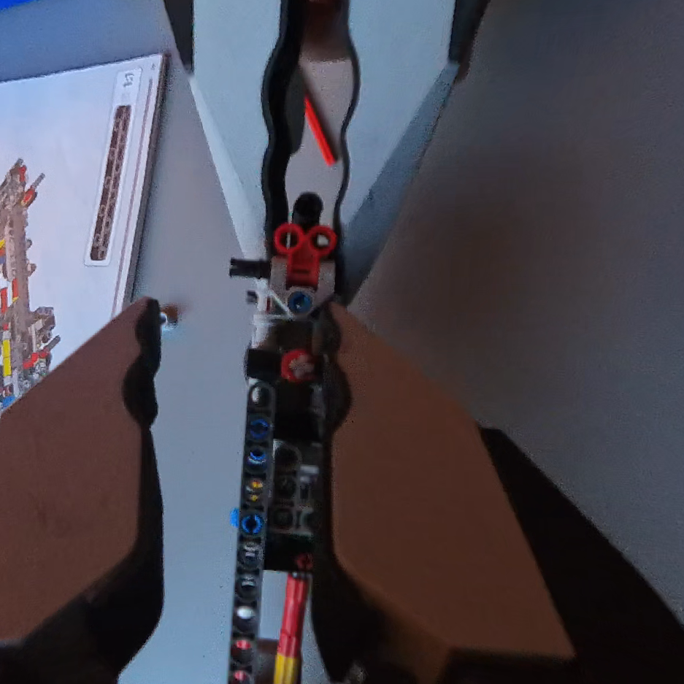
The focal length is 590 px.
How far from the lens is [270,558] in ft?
0.47

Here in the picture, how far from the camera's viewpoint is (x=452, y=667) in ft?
0.21

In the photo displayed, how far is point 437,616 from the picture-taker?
68 millimetres

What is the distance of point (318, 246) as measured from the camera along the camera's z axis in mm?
153

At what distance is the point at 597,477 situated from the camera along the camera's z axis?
0.23 meters

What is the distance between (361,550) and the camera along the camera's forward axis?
7.4cm

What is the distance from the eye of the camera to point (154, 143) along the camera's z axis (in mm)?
302
